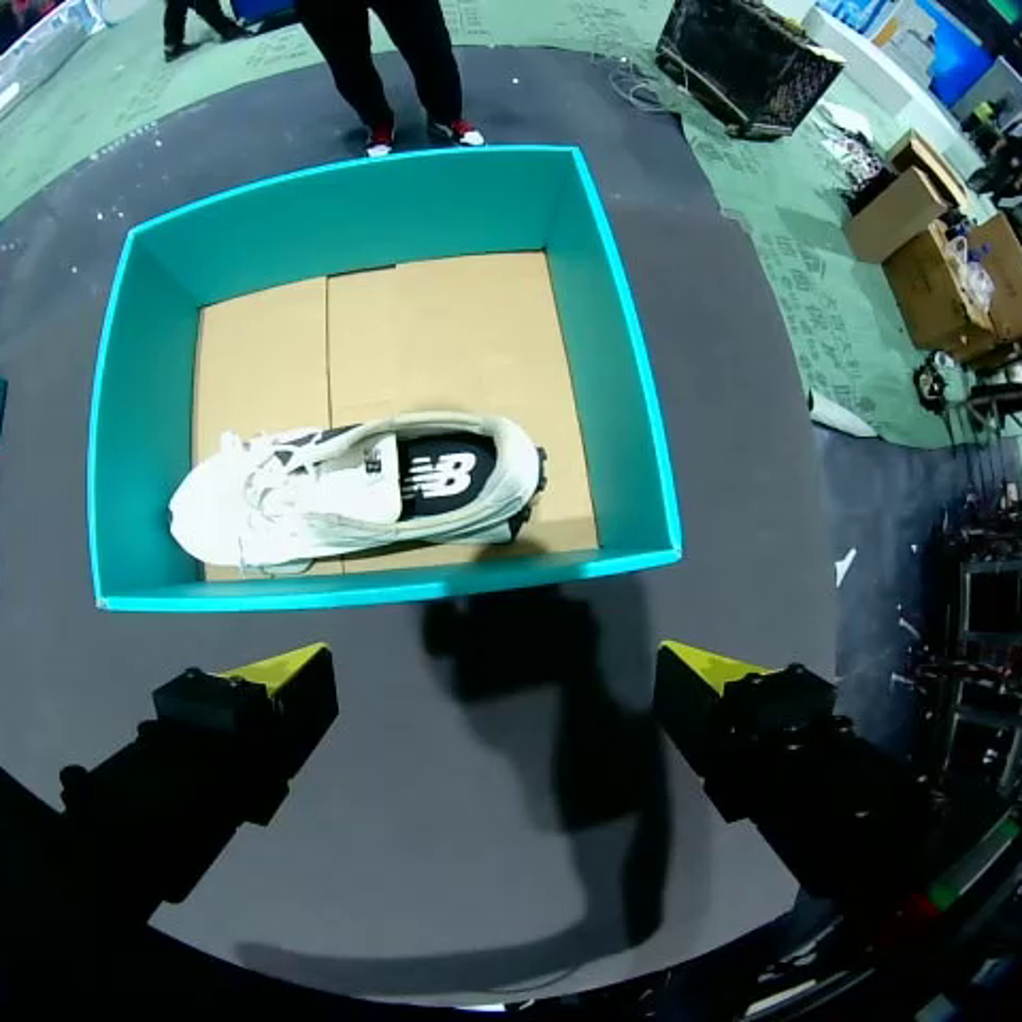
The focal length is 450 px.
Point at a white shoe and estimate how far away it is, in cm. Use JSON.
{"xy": [360, 490], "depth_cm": 27.1}
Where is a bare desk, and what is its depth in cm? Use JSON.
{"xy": [441, 850], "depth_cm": 32.2}
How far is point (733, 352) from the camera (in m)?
0.41
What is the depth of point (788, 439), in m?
0.40
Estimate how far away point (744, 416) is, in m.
0.40
